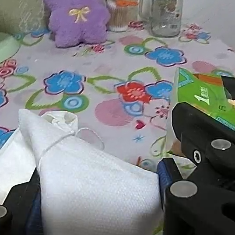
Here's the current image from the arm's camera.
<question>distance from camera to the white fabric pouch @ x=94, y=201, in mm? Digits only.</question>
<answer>92</answer>
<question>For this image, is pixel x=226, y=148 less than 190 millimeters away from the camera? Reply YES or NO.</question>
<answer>YES.</answer>
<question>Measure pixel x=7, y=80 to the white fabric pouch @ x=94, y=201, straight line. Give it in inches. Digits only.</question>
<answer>17.0</answer>
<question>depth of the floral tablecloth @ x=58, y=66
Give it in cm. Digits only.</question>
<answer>50.5</answer>
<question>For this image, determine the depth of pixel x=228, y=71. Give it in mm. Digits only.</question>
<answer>492</answer>
